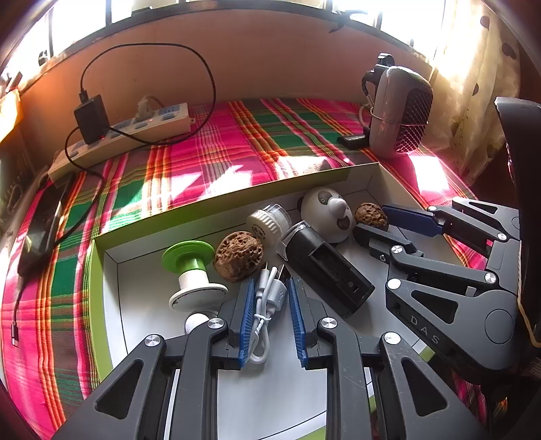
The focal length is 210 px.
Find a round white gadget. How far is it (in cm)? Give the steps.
Position in the image: (267, 223)
Edges: (257, 209), (281, 236)
Size in pixels = √((281 − 257)² + (236 − 209)²) = 36 px
True size ≈ 2.3 cm
Depth = focal length × true size / size in pixels = 210 × 2.3 / 36 = 13.4 cm
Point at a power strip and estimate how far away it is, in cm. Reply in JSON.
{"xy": [171, 121], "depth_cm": 23.0}
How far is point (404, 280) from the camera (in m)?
0.088
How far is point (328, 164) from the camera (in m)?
0.216
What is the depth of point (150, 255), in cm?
13.6
